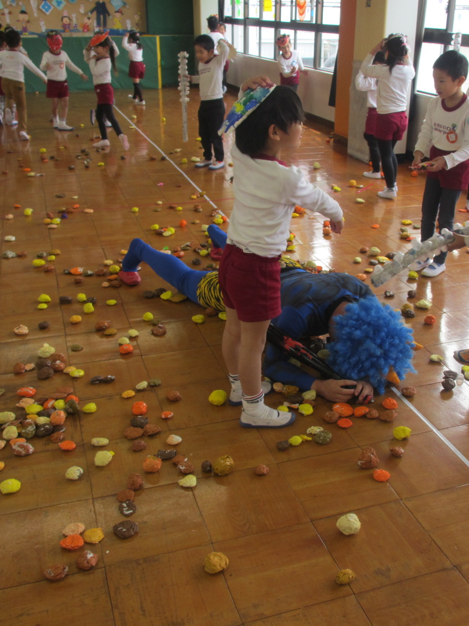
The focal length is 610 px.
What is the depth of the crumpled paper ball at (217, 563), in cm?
188.8
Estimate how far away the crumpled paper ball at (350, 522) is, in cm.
204.3
